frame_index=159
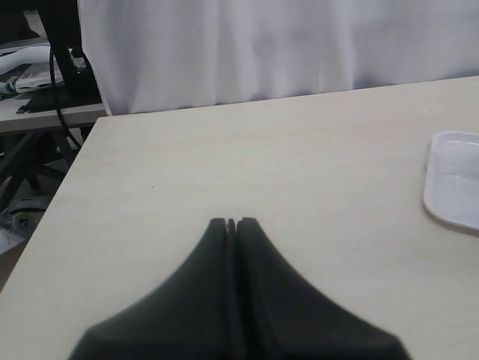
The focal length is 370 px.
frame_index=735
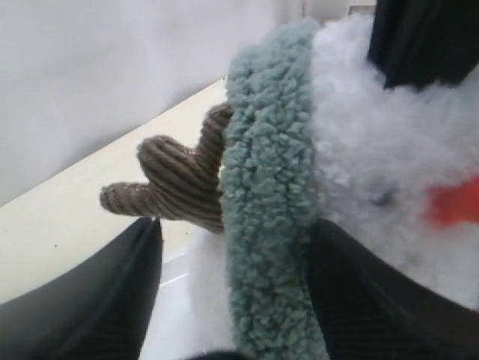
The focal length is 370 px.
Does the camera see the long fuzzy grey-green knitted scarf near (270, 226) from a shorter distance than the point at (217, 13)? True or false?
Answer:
true
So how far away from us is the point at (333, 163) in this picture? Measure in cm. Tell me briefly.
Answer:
Approximately 11 cm.
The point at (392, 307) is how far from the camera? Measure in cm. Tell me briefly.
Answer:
It's about 7 cm away.
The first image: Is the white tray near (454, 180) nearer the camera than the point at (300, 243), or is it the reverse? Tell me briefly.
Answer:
The point at (300, 243) is in front.
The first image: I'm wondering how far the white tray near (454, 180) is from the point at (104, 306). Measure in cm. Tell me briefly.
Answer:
roughly 40 cm
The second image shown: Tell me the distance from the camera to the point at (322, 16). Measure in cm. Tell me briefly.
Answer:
I'd estimate 83 cm.
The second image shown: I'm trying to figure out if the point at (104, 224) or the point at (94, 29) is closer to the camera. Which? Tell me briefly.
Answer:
The point at (104, 224) is nearer the lens.
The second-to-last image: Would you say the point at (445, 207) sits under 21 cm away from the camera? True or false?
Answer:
false
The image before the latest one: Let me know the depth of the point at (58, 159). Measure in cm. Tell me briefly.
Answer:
The point at (58, 159) sits about 183 cm away.
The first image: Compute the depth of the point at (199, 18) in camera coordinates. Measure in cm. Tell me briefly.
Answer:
About 59 cm from the camera.
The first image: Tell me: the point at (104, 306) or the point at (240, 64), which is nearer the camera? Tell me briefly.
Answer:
The point at (104, 306).
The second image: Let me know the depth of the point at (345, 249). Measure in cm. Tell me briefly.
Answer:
The depth is 10 cm.
